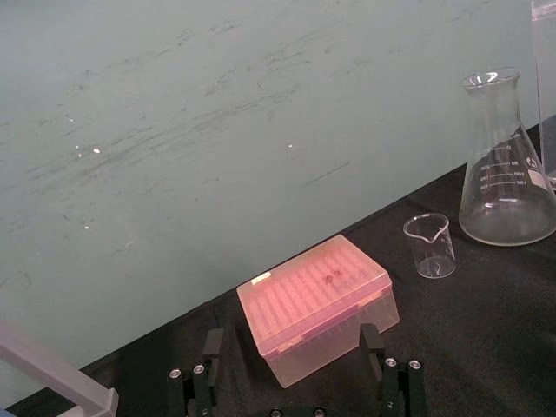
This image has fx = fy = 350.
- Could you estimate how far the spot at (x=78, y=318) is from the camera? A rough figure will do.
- Maybe 61 centimetres.
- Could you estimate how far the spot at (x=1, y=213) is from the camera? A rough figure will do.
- Maybe 53 centimetres.
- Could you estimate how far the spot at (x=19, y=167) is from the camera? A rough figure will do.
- Maybe 52 centimetres.
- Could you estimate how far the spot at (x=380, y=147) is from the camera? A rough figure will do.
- Maybe 70 centimetres.
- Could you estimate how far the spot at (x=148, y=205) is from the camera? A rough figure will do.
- Maybe 59 centimetres.
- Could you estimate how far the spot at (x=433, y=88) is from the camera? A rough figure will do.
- Maybe 70 centimetres.
